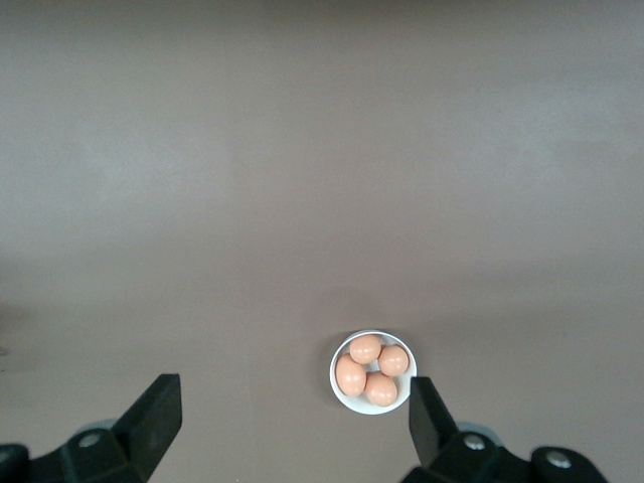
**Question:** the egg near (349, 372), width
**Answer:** 4.2cm or so.

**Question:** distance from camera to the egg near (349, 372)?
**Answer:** Depth: 52.9cm.

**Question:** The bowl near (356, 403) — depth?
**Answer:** Estimated at 53.7cm.

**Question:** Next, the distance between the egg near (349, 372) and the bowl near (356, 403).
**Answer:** About 4.7cm, straight-line.

